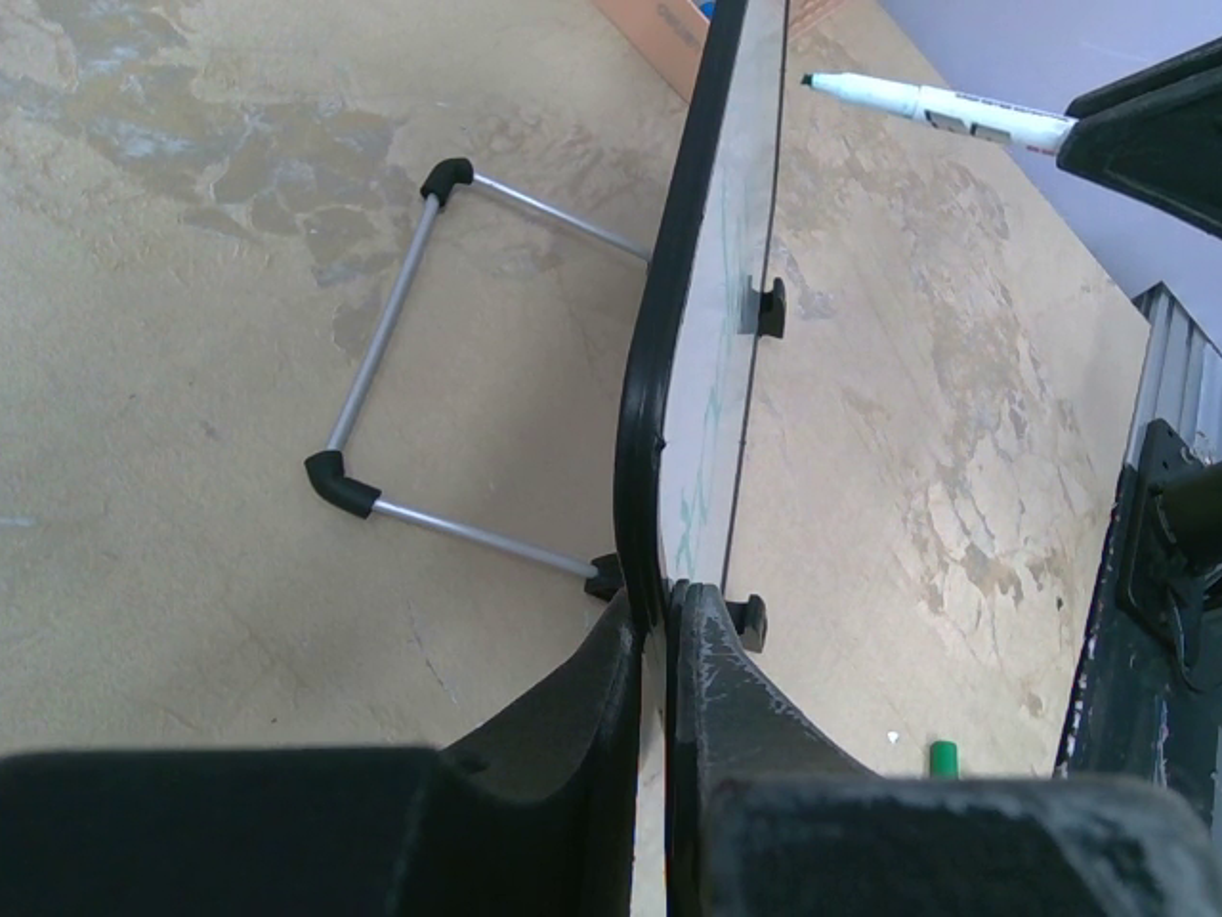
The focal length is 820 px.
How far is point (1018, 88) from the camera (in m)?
0.70
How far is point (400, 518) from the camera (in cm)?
27.2
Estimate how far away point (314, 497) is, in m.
0.26
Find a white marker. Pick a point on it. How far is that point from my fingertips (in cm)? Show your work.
Where the fingertips would meet: at (673, 605), depth ≈ 14.8 cm
White marker: at (988, 119), depth ≈ 21.8 cm
Ahead = object depth - fingertip depth = 21.8 - 14.8 = 7.0 cm
Right of the fingertips ≈ 8.0 cm
Down from the fingertips ≈ -11.8 cm
Straight-line distance = √(ahead² + right² + down²) = √(7.0² + 8.0² + (-11.8)²) = 15.9 cm
